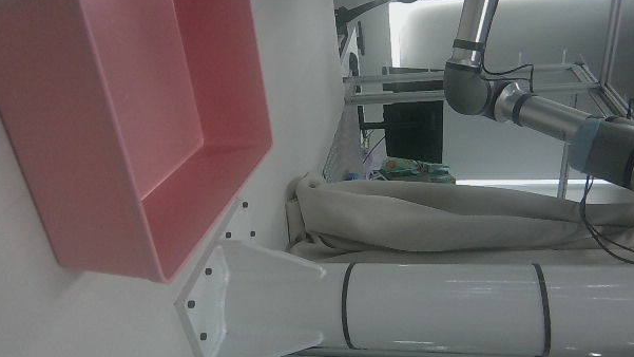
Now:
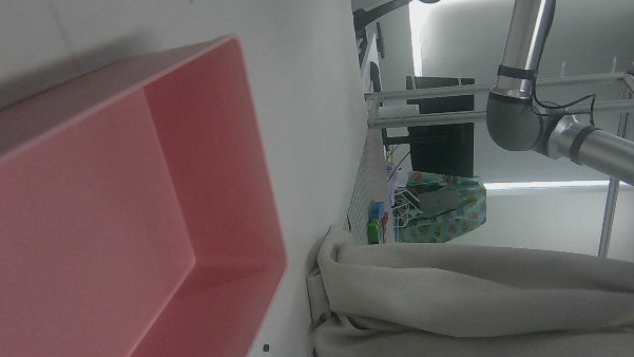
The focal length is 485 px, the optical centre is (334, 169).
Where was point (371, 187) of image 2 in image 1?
[346, 162]
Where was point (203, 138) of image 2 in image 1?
[214, 41]
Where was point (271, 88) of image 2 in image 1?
[261, 36]
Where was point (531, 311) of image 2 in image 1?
[469, 229]
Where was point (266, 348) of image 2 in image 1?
[253, 233]
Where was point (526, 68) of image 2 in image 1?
[476, 40]
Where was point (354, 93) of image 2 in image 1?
[333, 68]
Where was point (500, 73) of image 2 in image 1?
[455, 45]
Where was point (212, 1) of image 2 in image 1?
out of view
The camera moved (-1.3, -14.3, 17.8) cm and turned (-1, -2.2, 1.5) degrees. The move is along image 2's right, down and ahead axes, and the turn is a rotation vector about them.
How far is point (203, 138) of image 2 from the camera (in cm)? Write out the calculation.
In image 1: (214, 41)
Lens distortion: small
With the camera's turn undone = (214, 41) rotated by (1, 2.2, -1.5) degrees = (230, 36)
Disparity in y = 36 - 138 = -102 px
Pixels from centre = 36 - 169 = -133 px
Depth = (focal length * move down - pixels from centre * move ahead) / disparity = (485 * (-14.3) - (-133) * 17.8) / (-102) = (-6935.5 - (-2367.4)) / (-102) = -4568.1 / (-102) = 44.8 cm
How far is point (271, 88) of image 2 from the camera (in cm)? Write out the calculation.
In image 1: (261, 36)
Lens distortion: small
With the camera's turn undone = (261, 36) rotated by (1, 2.2, -1.5) degrees = (276, 29)
Disparity in y = 29 - 88 = -59 px
Pixels from centre = 29 - 169 = -140 px
Depth = (focal length * move down - pixels from centre * move ahead) / disparity = (485 * (-14.3) - (-140) * 17.8) / (-59) = (-6935.5 - (-2492)) / (-59) = -4443.5 / (-59) = 75.3 cm
